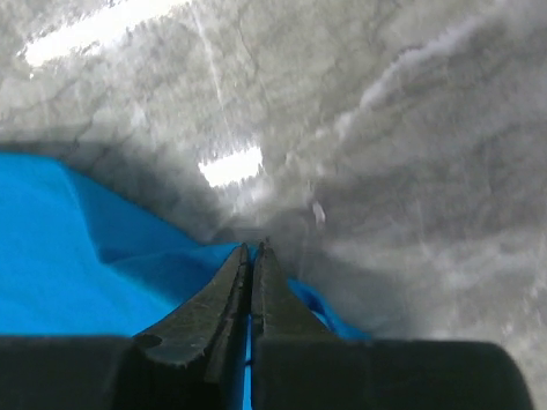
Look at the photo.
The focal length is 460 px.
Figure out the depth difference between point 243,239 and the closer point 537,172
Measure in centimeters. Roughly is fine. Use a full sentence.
Behind point 537,172, at a greater camera distance, sits point 243,239, by 3 centimetres.
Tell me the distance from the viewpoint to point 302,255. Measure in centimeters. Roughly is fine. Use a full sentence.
The distance from the camera to point 302,255 comes out to 16 centimetres.
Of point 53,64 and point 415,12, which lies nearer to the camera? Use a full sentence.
Comparing point 53,64 and point 415,12, the smaller distance from the camera belongs to point 415,12.
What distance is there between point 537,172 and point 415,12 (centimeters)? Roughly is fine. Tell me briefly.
Straight-line distance, point 537,172 to point 415,12: 6 centimetres.
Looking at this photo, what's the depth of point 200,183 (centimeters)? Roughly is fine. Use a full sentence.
From the viewpoint of this photo, point 200,183 is 15 centimetres away.
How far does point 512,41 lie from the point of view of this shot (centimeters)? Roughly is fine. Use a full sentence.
Along the camera's viewing axis, point 512,41 is 12 centimetres out.
